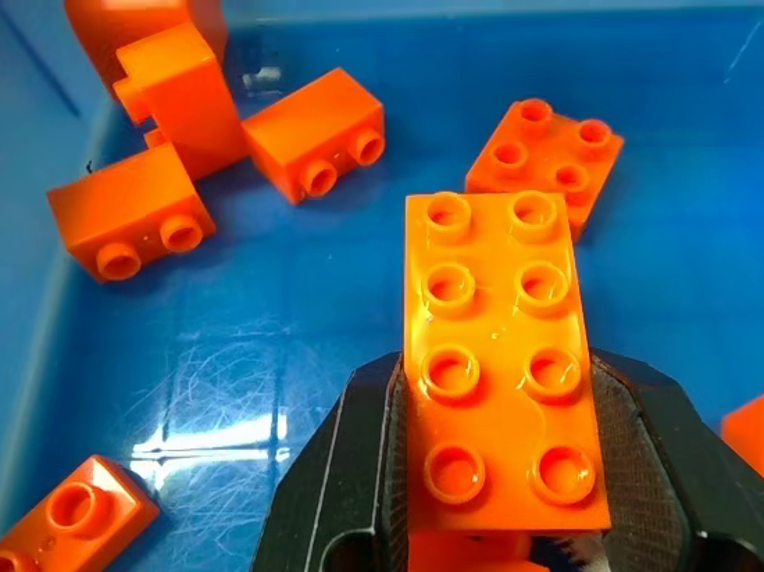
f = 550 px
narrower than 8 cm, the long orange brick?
yes

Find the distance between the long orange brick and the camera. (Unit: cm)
9.4

